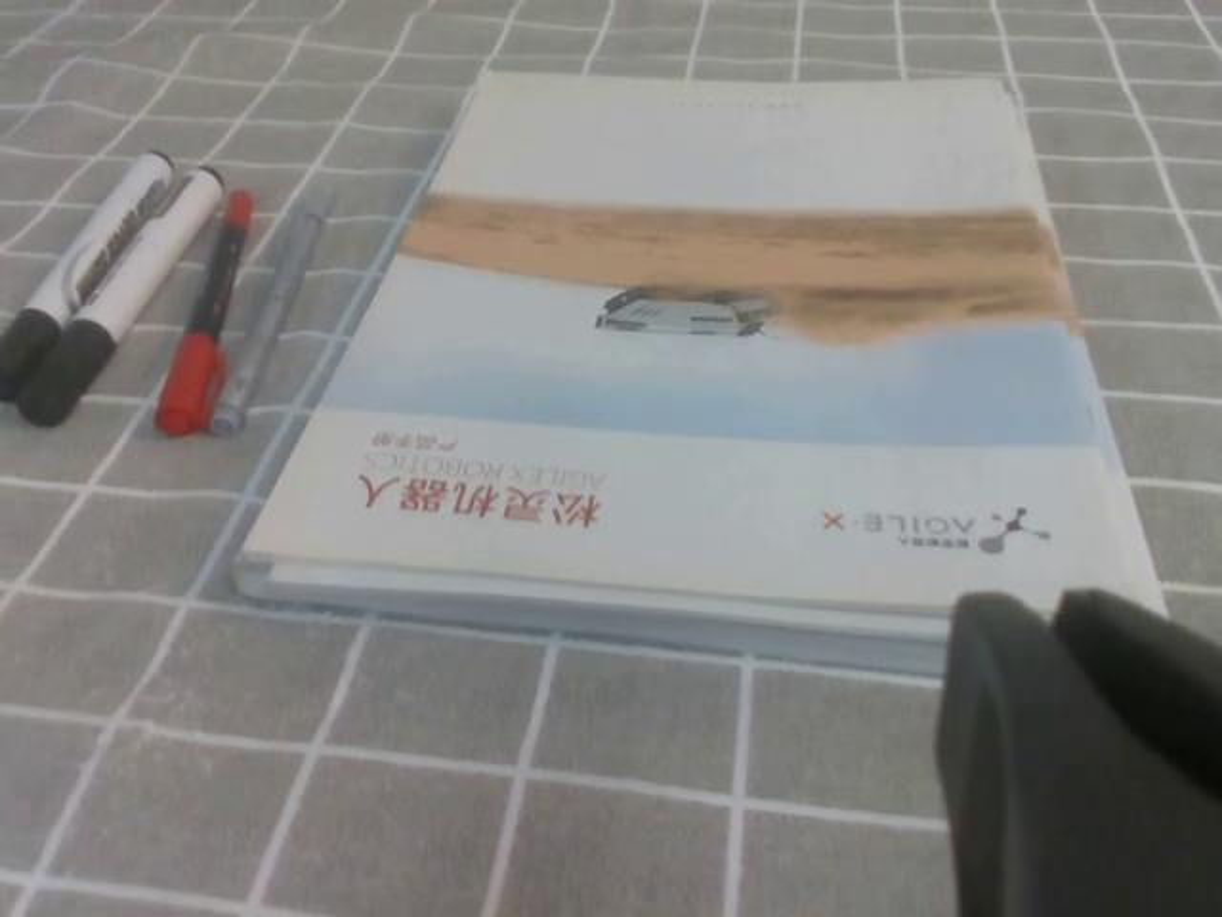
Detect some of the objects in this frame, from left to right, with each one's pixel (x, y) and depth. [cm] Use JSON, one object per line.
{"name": "red marker", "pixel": [195, 377], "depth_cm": 35.6}
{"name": "gray pen", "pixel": [245, 377], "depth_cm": 36.3}
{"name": "white book", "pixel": [800, 371], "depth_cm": 33.2}

